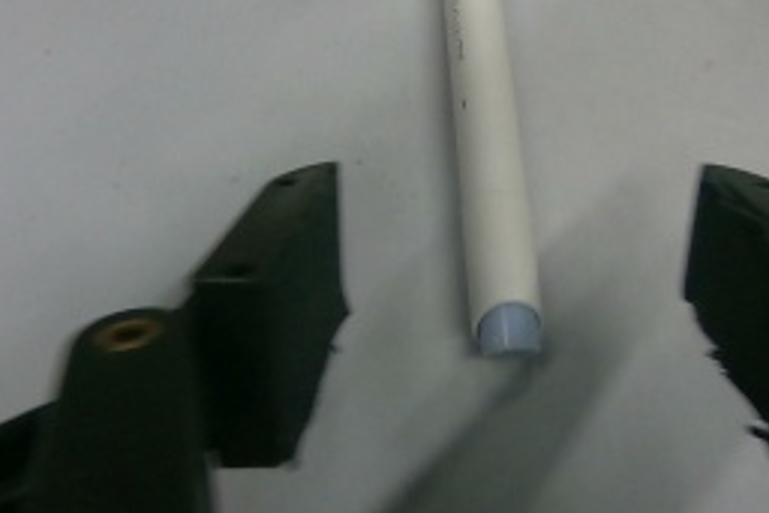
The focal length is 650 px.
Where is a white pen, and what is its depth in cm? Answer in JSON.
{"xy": [485, 151], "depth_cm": 12.3}
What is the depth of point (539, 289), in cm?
11.5
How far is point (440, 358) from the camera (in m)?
0.117
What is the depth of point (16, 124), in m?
0.130
